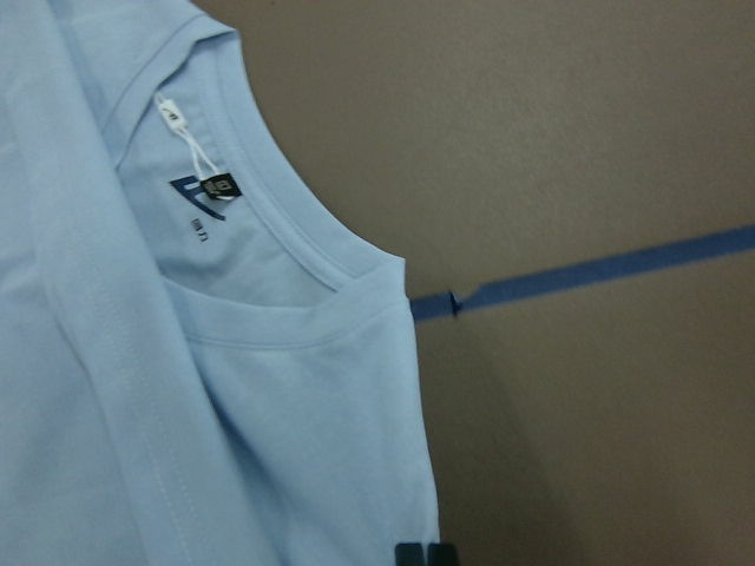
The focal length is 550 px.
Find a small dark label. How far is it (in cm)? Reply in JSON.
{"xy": [221, 185], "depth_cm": 25.3}
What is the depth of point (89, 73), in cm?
28.6
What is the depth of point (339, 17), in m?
0.281
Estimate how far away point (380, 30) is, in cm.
27.4
